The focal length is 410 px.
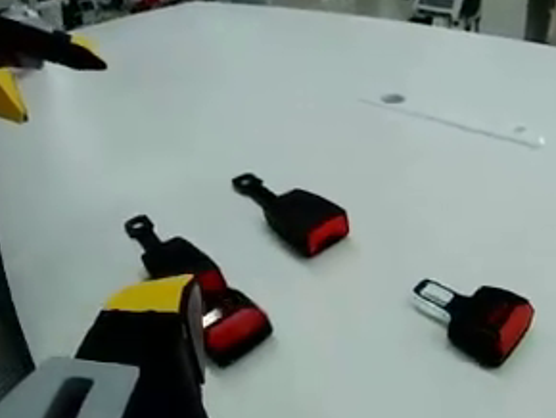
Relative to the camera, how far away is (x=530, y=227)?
0.355 m

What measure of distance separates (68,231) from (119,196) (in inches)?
3.38

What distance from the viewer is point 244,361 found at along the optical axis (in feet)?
0.950

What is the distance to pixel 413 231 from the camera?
385 mm

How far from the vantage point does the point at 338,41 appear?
104.7 cm

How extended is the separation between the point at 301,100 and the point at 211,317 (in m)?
0.506

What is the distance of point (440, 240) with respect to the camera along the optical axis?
366 millimetres

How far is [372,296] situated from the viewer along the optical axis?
326mm

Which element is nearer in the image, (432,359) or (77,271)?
(432,359)

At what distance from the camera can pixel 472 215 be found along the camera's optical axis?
389 mm

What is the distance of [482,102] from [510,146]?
0.172m

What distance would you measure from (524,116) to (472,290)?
413 millimetres

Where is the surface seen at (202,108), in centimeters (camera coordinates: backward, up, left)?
(-71.0, 17.2, 14.0)

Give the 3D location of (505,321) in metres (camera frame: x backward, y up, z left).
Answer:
(-0.239, -0.084, -0.145)

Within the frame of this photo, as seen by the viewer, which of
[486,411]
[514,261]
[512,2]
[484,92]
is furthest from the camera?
[512,2]

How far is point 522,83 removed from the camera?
692 millimetres

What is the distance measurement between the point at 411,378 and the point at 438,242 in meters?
0.154

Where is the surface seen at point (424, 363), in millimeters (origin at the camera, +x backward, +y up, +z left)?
(-265, -115, -95)

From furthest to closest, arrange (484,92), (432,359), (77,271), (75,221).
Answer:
(484,92) > (75,221) > (77,271) > (432,359)

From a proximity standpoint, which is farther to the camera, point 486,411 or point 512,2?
point 512,2

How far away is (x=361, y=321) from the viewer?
1.007 ft

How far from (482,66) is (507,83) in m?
0.128

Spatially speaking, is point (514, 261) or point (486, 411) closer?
point (486, 411)
